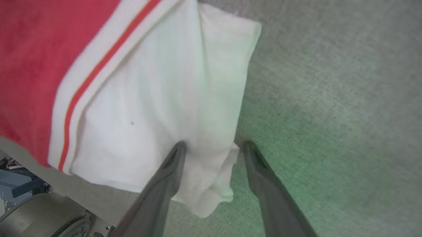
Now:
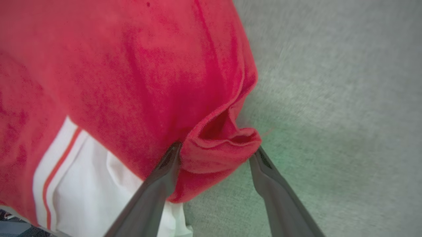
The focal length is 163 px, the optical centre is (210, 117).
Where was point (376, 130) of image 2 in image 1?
out of view
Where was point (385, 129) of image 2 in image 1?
out of view
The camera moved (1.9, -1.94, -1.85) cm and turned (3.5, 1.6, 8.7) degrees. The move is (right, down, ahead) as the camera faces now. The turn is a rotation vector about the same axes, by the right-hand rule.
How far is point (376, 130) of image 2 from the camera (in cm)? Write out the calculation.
Same point in image 1: out of view, so can't triangulate
Depth by eye ≈ 9.7 cm
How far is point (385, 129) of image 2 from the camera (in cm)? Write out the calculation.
Same point in image 1: out of view, so can't triangulate
Depth by eye ≈ 9.7 cm
